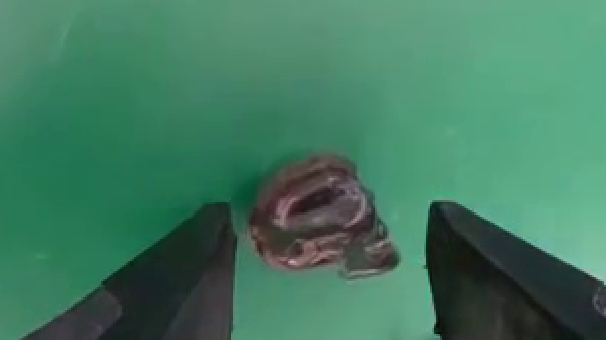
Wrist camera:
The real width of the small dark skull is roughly 2 cm.
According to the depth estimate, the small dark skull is 10 cm from the camera.
